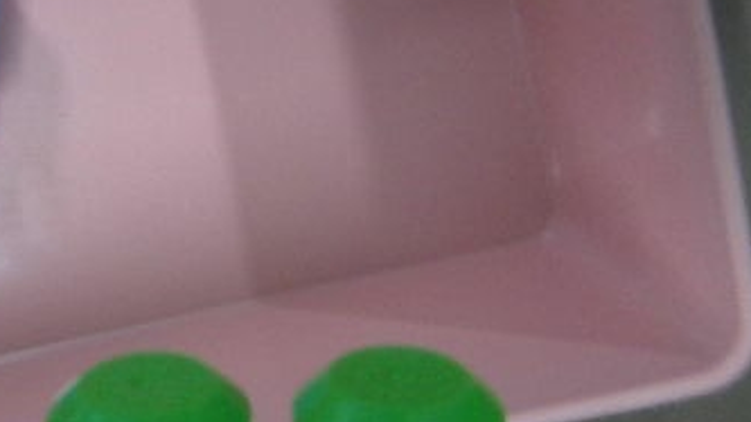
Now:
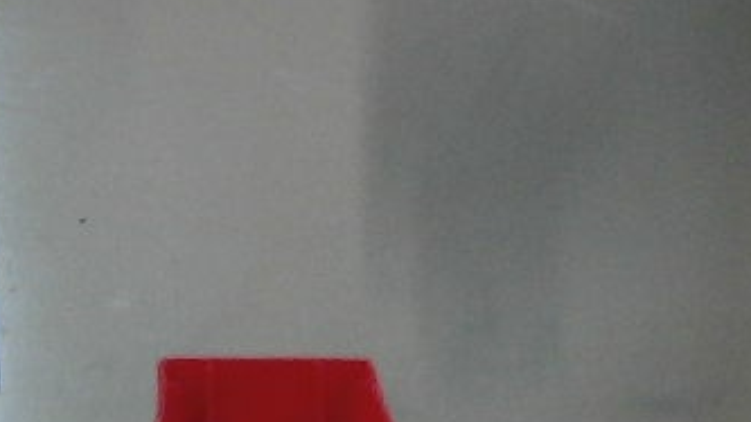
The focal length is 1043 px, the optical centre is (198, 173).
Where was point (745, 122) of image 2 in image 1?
out of view
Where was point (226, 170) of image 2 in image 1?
out of view
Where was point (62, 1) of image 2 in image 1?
out of view
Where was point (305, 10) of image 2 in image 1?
out of view
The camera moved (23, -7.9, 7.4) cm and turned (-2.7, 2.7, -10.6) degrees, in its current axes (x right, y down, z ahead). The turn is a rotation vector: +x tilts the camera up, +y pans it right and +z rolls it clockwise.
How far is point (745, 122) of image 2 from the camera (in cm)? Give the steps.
Match in image 1: out of view, so can't triangulate
Depth ~ 22.0 cm
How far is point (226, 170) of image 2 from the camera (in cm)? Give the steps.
Match in image 1: out of view, so can't triangulate
Depth ~ 22.3 cm
